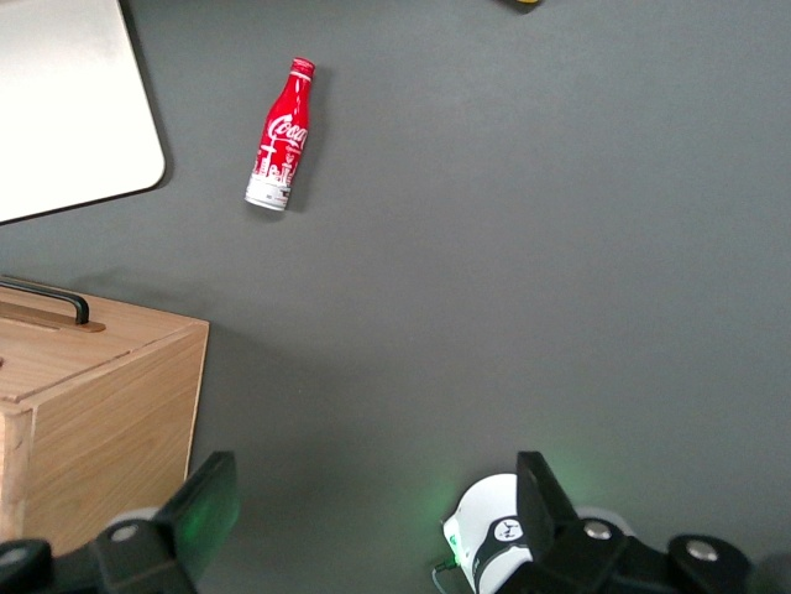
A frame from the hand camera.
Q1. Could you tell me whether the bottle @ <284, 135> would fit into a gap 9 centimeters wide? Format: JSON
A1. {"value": true}

